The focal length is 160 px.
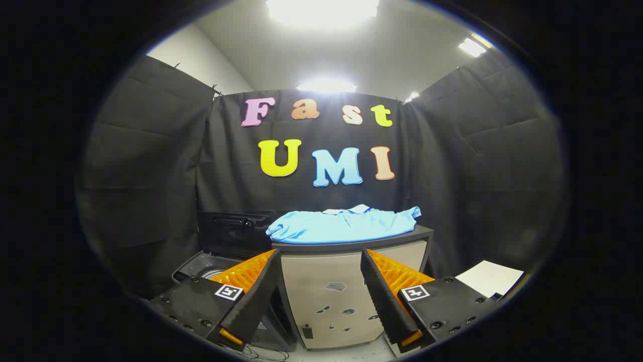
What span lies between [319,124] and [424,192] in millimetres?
983

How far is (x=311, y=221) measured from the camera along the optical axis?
0.45 metres

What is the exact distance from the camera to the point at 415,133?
112.6cm

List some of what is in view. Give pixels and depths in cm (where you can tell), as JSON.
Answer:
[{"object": "washing machine", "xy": [201, 269], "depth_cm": 44.9}, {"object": "white sheet", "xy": [490, 277]}, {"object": "low cabinet", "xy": [346, 296], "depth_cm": 34.4}, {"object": "light blue shirt", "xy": [344, 224], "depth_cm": 44.7}]

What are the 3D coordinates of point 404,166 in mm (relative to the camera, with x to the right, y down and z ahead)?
(613, -195, 1187)

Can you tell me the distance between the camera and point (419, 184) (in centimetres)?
106.2

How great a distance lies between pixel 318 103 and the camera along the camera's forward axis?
1.25 meters

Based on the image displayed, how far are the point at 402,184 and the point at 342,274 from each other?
1.04 m

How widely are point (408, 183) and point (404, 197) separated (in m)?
0.13

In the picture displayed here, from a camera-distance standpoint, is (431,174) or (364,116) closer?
(431,174)

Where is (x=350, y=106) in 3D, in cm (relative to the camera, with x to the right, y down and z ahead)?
(20.8, -82.0, 128.2)

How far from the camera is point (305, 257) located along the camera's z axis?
1.058 feet

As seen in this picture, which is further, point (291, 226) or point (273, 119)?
point (273, 119)

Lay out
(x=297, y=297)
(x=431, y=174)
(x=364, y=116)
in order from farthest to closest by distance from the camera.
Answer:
(x=364, y=116) > (x=431, y=174) > (x=297, y=297)

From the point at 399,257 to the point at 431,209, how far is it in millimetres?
798

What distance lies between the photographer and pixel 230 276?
8.5 cm

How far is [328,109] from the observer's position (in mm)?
1250

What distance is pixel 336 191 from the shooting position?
117.6 cm
